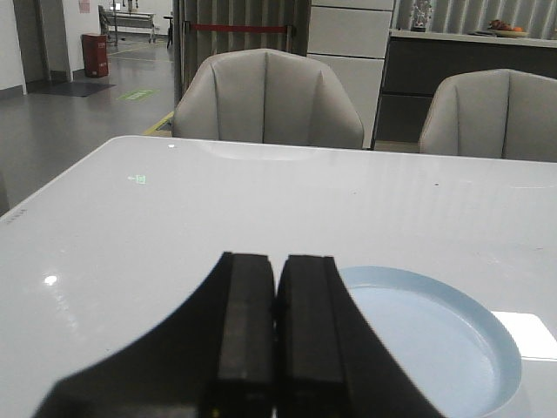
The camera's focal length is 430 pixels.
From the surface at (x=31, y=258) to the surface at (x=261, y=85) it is 83.0 cm.
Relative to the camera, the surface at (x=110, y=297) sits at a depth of 40.7 cm.
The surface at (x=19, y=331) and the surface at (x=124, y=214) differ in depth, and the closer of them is the surface at (x=19, y=331).
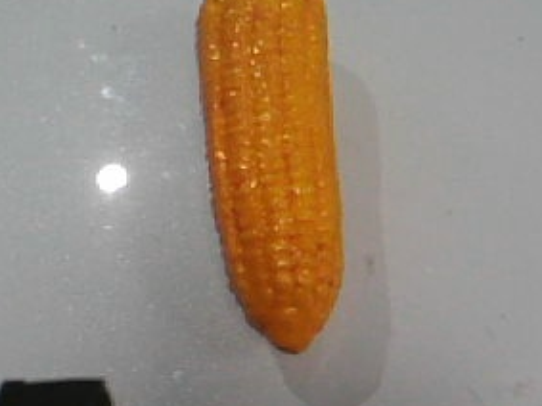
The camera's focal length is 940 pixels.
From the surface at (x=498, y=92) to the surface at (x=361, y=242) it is 7.7 cm.
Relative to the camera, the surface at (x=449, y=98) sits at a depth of 33.8 cm.
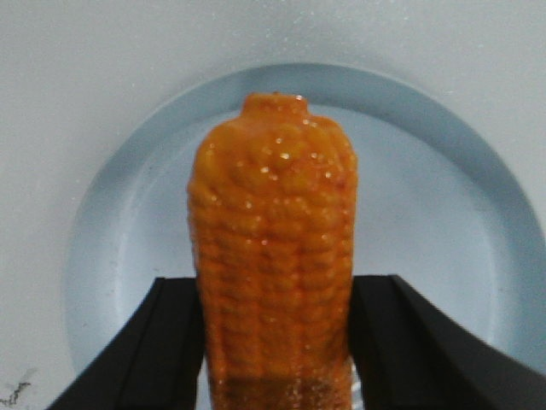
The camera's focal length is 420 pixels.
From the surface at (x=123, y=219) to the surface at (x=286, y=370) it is 10.8 cm.
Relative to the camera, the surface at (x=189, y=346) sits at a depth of 9.1 cm.
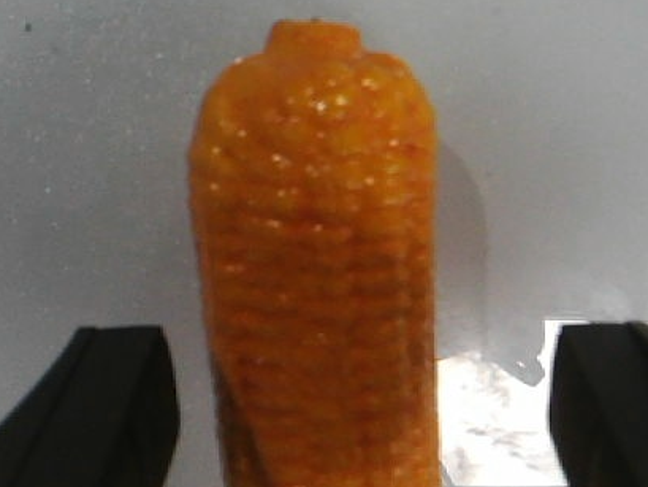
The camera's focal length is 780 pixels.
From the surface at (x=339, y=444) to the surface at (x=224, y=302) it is 3.0 cm.
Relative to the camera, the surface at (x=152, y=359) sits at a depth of 10.6 cm.
